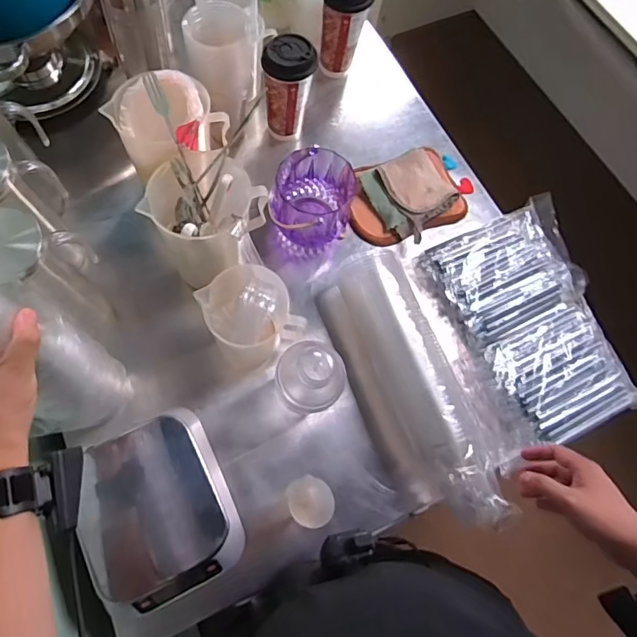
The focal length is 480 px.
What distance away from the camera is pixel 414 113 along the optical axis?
0.925 m

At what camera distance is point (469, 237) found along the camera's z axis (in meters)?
0.803

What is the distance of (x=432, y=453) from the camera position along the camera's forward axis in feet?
2.243

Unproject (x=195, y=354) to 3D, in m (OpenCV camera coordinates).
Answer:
(-0.232, 0.065, 0.893)

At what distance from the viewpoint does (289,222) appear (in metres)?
0.731

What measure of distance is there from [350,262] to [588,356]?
0.377 meters

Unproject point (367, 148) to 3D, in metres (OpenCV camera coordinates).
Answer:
(0.090, -0.321, 0.888)

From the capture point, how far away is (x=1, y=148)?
51.6 cm

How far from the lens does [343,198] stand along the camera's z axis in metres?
0.792

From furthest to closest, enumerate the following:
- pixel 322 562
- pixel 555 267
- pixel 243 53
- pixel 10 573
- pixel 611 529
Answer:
1. pixel 555 267
2. pixel 243 53
3. pixel 322 562
4. pixel 611 529
5. pixel 10 573

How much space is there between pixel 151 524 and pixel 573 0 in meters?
1.521

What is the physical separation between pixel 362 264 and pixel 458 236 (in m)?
0.195

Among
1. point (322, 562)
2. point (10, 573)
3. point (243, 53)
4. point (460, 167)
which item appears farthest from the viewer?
point (460, 167)

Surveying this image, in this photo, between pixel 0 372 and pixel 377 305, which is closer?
pixel 0 372

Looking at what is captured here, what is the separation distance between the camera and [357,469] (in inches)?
28.28

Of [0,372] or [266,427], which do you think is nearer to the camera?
[0,372]

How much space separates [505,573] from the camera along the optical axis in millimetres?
1192

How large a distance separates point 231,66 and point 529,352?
62.8 cm

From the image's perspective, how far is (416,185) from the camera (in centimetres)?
82.8

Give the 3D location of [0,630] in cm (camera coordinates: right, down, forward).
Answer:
(-22.2, 21.6, 33.6)

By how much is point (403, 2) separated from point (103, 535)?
210.9 centimetres

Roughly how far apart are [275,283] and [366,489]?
0.318m

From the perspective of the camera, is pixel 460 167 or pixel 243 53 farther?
pixel 460 167
